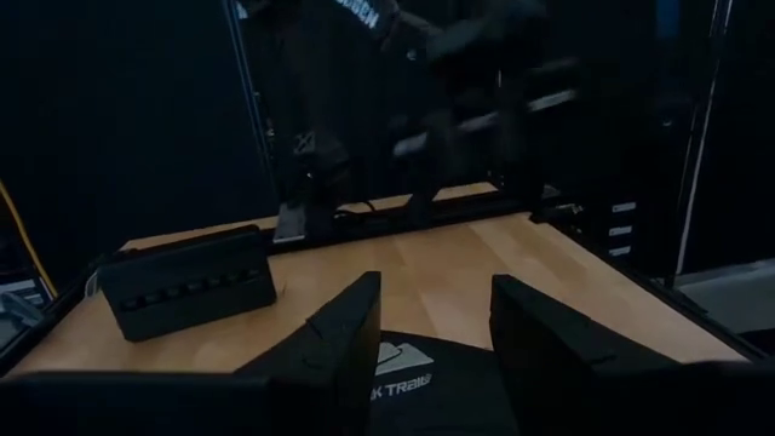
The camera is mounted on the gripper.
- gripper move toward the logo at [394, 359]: Left: 8 mm, down: 81 mm, forward: 70 mm
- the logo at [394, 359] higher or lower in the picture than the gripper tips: Lower
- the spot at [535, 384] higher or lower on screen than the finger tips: Lower
